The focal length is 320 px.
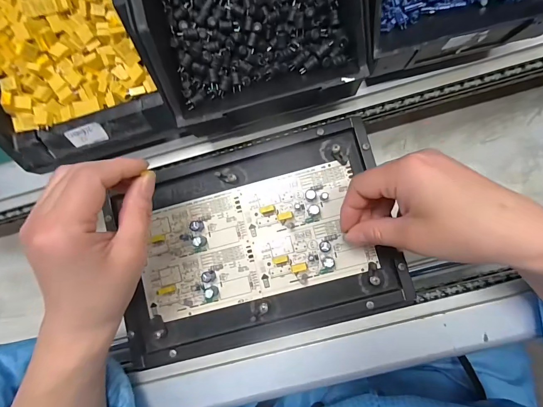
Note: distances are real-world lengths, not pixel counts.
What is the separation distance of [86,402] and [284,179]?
0.753 feet

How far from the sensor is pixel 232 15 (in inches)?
10.16

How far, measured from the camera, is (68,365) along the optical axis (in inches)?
8.22

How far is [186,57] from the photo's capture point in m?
0.25

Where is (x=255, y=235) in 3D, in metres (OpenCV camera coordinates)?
(-0.015, 0.030, 0.296)

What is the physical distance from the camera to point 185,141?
0.30 metres

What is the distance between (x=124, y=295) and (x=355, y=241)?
17.0cm

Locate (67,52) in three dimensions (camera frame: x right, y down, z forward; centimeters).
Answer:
(-17.7, -13.1, 27.6)

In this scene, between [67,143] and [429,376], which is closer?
[67,143]

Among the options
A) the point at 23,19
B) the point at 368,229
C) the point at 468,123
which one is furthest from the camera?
the point at 468,123

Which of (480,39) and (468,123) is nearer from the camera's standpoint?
(480,39)

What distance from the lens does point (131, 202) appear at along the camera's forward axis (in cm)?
21.3

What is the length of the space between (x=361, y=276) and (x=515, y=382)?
319mm

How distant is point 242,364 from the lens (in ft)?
0.90

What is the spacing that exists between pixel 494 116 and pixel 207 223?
1.216 ft

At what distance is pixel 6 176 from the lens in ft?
1.26

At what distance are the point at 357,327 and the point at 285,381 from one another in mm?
79

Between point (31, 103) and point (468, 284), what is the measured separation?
0.41m

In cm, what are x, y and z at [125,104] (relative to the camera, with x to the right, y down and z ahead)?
(-12.3, -8.3, 26.7)

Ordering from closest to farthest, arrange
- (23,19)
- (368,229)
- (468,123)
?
(368,229) < (23,19) < (468,123)

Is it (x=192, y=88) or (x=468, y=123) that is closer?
(x=192, y=88)

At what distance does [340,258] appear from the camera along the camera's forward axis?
0.29 m

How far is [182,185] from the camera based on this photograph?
1.008 feet
